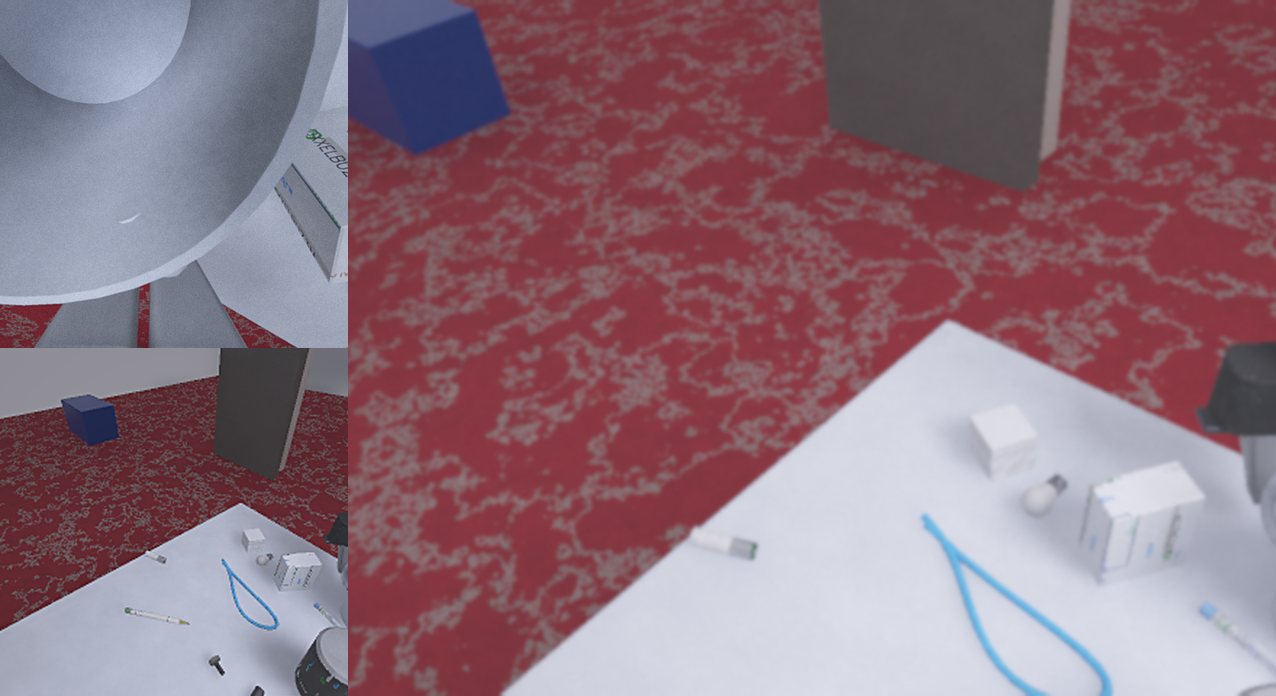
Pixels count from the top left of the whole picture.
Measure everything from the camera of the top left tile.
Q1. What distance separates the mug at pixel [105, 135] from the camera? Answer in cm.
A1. 11.2

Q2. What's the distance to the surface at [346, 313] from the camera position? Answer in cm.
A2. 28.5

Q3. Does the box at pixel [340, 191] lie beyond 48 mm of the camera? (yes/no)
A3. yes

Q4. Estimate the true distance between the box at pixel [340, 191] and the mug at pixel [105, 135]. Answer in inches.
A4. 3.5

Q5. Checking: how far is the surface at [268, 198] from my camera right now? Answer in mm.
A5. 191

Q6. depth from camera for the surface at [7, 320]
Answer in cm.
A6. 147.9

